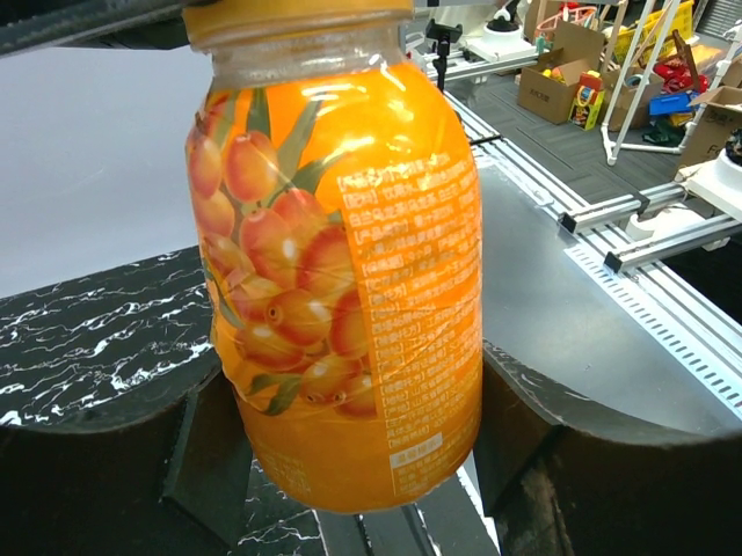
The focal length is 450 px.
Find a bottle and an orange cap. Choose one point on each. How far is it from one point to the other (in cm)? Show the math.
Bottle: at (333, 178), depth ≈ 7.1 cm
Orange cap: at (225, 20), depth ≈ 7.1 cm
Gap in the image plane ≈ 3.0 cm
Depth gap = 7.1 - 7.1 = 0.0 cm
Total distance = sqrt(gap in the image plane^2 + depth gap^2) = sqrt(3.0^2 + 0.0^2) = 3.0 cm
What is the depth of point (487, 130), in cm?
107.9
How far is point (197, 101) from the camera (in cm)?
71.8
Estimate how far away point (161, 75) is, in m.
0.675
